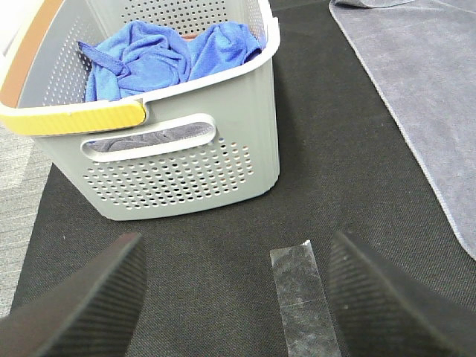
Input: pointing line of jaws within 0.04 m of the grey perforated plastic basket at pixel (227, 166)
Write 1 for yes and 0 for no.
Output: 0
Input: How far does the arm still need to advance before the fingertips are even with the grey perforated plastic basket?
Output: 0.252 m.
